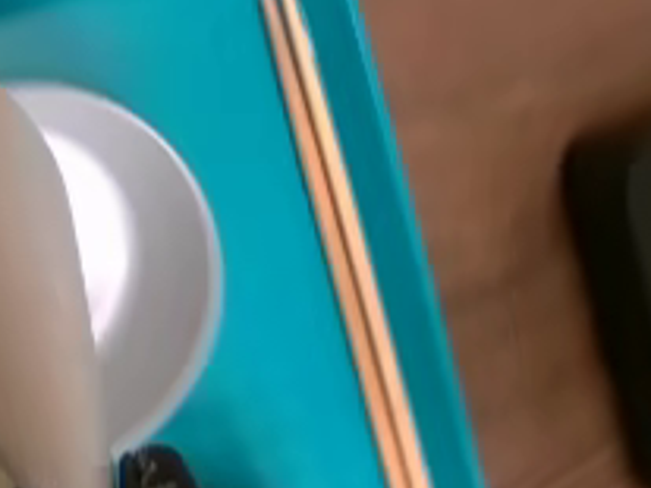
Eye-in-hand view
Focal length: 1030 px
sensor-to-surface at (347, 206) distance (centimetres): 39.9
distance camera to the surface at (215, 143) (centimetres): 37.5
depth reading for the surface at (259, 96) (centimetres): 38.0
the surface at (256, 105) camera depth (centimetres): 38.0
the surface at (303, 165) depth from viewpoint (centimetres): 39.1
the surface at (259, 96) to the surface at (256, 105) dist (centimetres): 0.4
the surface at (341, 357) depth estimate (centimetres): 41.4
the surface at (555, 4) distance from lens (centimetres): 44.4
